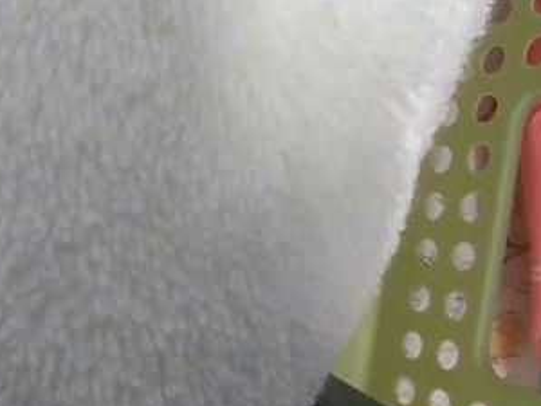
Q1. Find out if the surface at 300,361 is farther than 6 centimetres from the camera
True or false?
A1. true

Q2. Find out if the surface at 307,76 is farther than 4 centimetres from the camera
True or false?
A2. true

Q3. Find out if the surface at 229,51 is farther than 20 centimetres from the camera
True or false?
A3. false

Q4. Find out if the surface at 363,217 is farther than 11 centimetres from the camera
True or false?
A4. false

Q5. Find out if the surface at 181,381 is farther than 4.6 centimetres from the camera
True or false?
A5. true

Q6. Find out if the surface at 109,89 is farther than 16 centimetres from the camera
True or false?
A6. false

